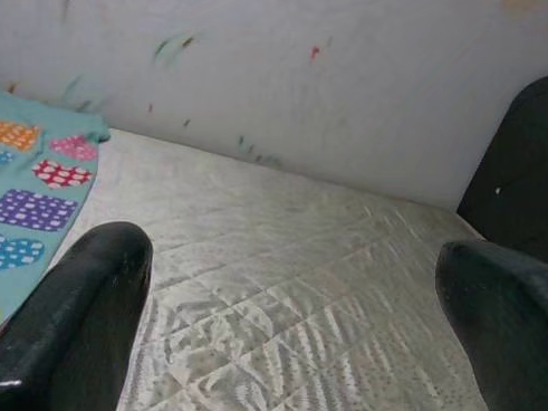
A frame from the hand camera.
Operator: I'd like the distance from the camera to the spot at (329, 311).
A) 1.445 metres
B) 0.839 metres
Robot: B
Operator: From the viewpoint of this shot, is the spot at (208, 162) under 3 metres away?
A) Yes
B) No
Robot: A
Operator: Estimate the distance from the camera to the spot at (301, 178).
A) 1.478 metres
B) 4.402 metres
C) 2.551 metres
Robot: A
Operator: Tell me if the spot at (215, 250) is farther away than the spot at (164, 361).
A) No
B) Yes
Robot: B
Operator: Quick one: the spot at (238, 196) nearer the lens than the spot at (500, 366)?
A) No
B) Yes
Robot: A
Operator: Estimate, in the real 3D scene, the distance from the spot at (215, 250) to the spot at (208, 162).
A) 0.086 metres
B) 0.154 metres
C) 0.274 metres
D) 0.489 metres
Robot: D
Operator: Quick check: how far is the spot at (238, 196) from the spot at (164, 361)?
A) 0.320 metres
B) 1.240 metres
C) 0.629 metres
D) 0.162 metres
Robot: C
